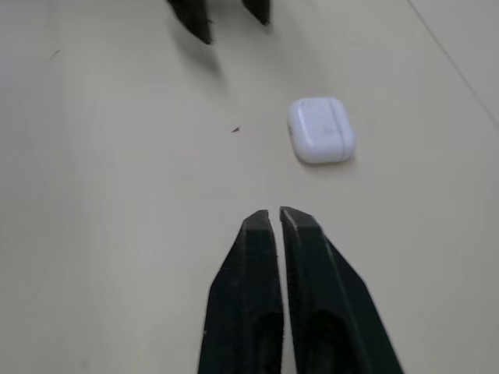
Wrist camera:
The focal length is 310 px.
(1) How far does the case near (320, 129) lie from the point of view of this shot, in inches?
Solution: 8.1in.
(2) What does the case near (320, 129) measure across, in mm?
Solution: Around 42mm across.
